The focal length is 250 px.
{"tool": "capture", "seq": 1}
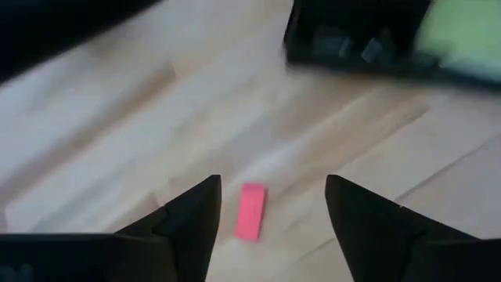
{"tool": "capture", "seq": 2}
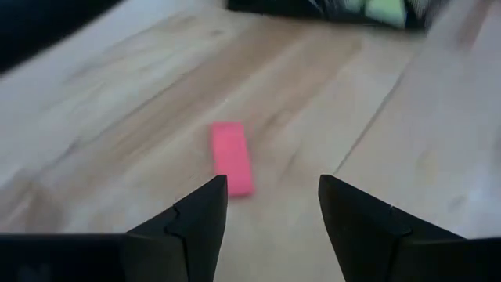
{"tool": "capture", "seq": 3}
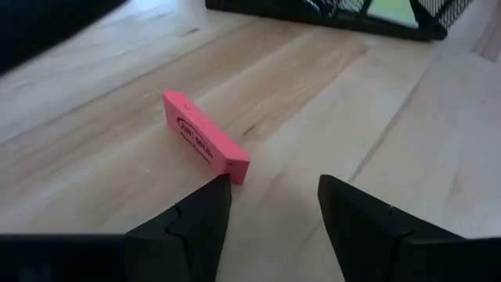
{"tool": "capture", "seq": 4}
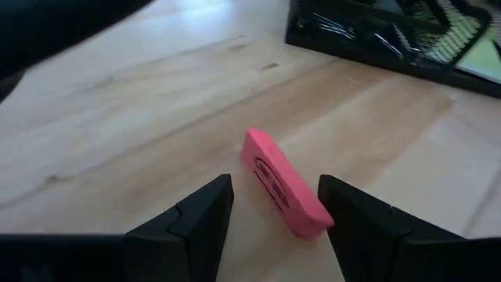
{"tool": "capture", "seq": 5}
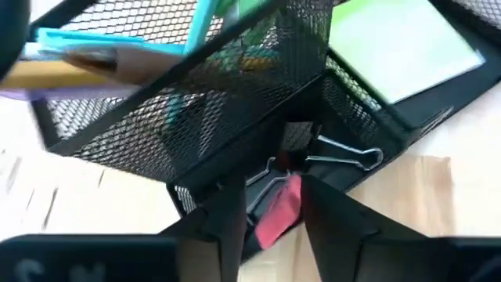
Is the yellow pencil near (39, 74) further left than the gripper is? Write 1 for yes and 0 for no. 1
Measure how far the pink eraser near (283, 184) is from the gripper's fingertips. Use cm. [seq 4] 1.6
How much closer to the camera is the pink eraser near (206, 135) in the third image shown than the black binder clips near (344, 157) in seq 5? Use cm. 5.1
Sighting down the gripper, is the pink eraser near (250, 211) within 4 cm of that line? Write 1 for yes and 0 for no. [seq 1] 0
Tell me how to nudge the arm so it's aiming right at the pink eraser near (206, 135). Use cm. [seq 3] left 2.7, up 2.7
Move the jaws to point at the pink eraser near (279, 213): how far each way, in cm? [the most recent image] right 0.1, down 0.5
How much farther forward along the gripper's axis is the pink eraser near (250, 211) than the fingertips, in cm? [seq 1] 9.0
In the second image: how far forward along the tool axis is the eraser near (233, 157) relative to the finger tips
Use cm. 5.0
